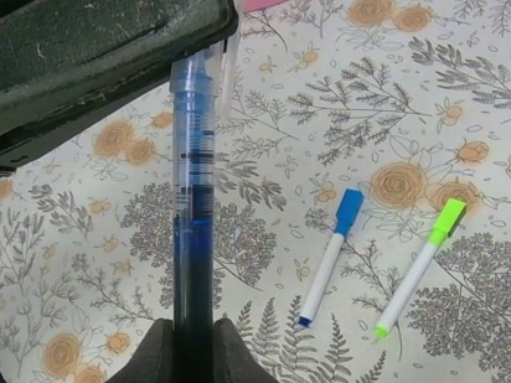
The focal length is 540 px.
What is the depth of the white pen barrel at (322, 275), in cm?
39.9
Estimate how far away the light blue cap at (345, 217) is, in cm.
40.2
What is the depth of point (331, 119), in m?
0.441
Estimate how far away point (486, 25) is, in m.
0.417
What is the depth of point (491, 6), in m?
0.422
